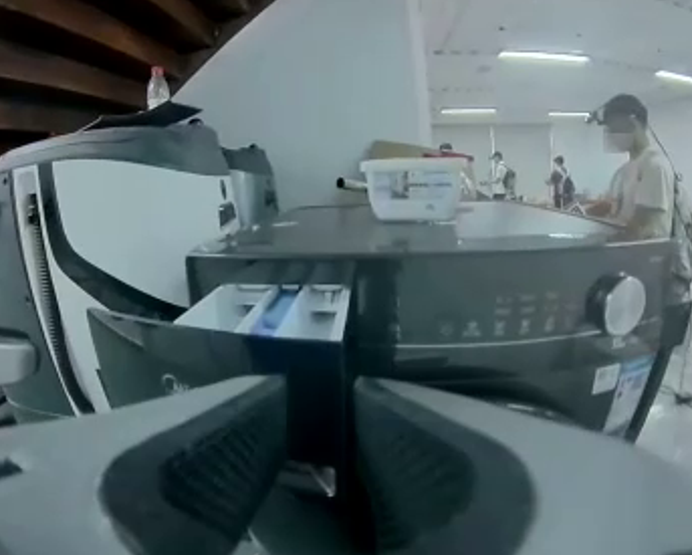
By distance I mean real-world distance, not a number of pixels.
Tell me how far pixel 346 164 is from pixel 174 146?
47.19 inches

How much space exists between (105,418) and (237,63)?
5.996 feet

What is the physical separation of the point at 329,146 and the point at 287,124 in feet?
0.863

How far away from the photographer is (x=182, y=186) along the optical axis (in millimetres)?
516

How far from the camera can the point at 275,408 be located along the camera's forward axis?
0.335 ft

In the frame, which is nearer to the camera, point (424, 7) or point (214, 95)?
point (214, 95)

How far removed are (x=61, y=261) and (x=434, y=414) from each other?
2.151 ft

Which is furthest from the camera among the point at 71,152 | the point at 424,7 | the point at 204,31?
the point at 424,7

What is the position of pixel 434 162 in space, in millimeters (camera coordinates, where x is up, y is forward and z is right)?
(167, 421, 133)

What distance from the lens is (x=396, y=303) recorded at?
11.66 inches

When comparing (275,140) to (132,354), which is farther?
(275,140)

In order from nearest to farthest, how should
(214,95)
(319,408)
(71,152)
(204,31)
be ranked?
1. (319,408)
2. (71,152)
3. (204,31)
4. (214,95)

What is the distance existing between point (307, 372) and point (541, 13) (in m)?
3.794

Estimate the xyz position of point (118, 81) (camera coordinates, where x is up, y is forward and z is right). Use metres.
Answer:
(0.932, 1.072, -1.120)

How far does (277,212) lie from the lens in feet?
4.571

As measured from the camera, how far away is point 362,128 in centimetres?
153.6

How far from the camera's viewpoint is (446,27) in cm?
250.2

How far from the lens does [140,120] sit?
533 mm

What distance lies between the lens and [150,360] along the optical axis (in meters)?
0.184

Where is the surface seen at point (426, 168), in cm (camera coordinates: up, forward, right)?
(16.0, 42.9, 12.2)

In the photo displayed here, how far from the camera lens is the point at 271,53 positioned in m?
1.341

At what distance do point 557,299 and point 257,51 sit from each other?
69.39 inches

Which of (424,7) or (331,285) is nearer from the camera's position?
(331,285)
